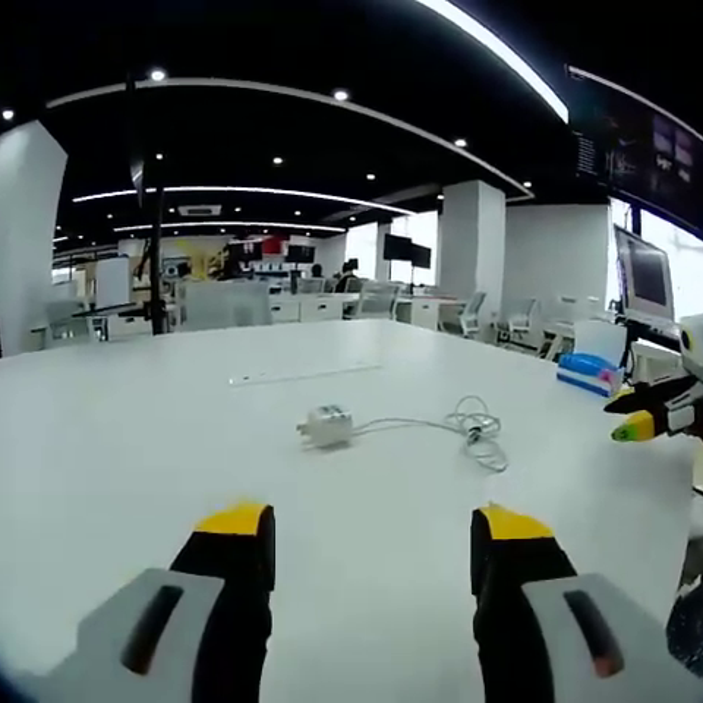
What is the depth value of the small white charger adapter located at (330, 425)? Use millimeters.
Approx. 318 mm

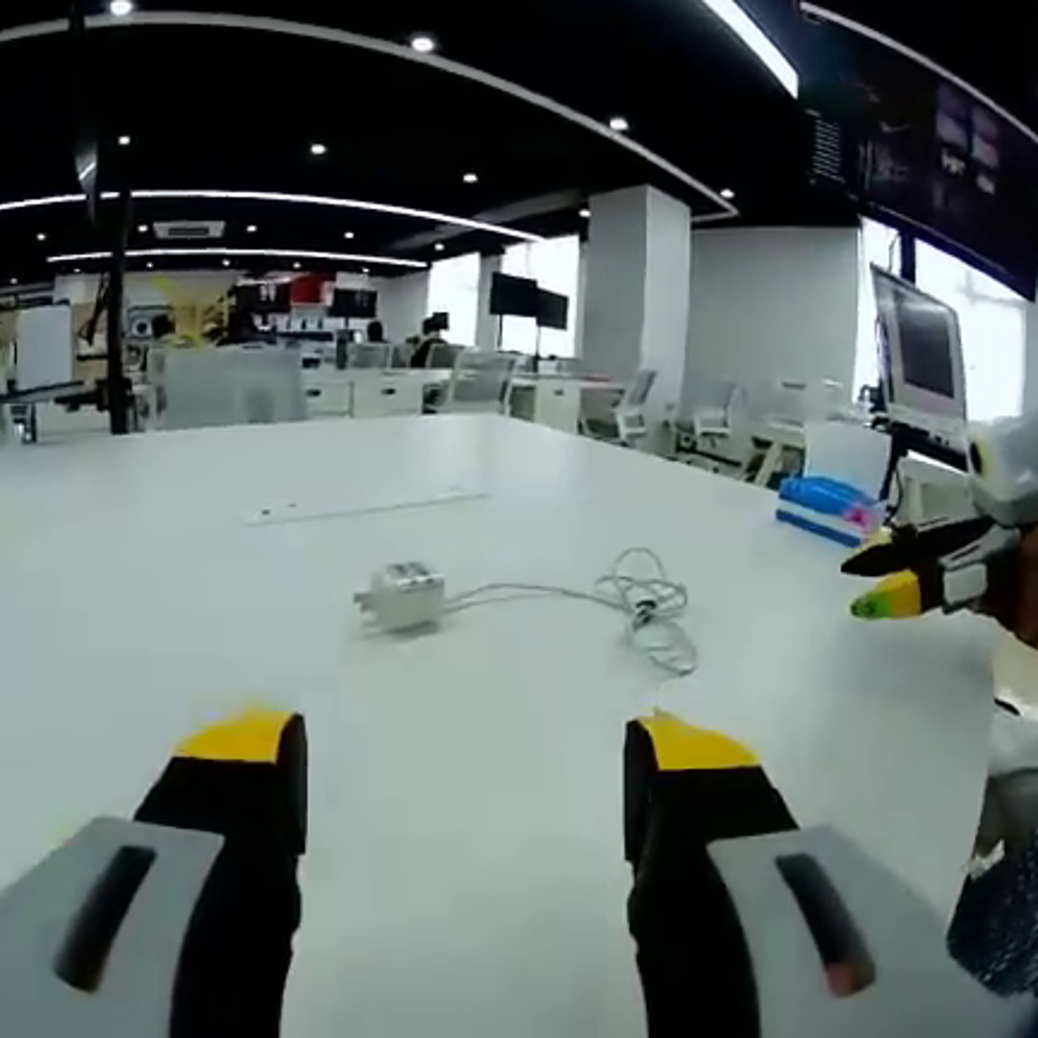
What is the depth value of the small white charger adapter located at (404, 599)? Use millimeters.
Approx. 315 mm

